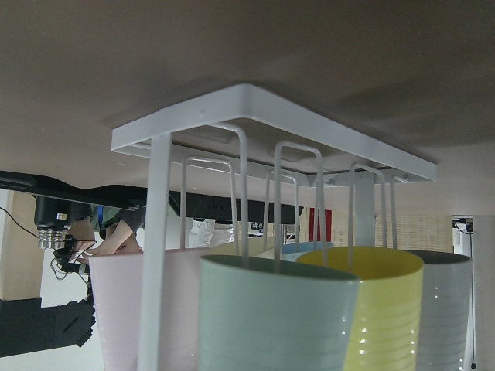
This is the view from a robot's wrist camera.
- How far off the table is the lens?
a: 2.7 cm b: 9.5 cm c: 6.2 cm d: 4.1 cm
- c
